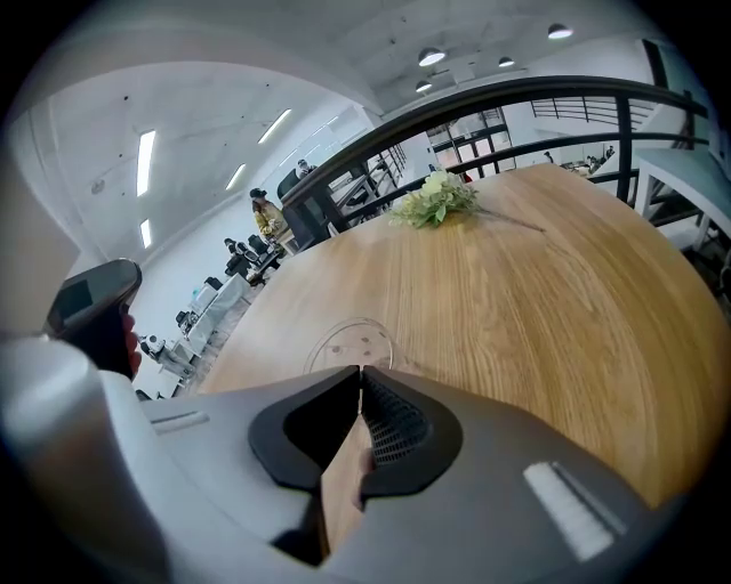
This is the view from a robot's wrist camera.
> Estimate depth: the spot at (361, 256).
0.44 m.
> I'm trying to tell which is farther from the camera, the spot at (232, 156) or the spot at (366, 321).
The spot at (232, 156).
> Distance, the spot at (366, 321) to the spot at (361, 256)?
0.22 m.
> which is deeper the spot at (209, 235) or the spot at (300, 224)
The spot at (209, 235).
